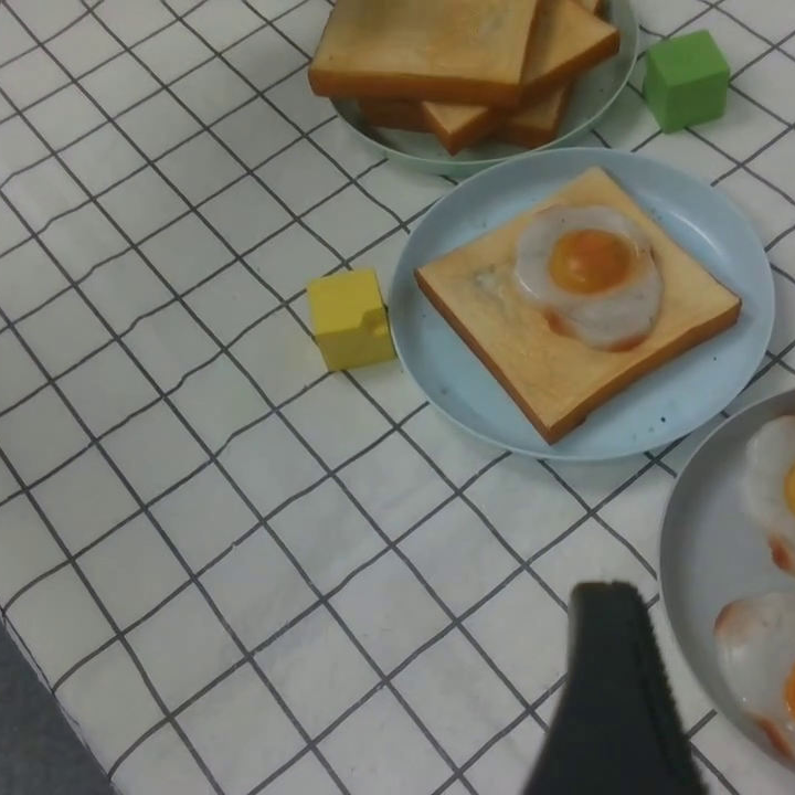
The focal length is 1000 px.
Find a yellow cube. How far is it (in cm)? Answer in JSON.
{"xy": [347, 305], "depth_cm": 48.7}
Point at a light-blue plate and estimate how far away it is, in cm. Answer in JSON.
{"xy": [670, 401], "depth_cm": 47.7}
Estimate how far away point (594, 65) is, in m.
0.563
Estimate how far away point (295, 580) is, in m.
0.457
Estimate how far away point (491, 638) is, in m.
0.433
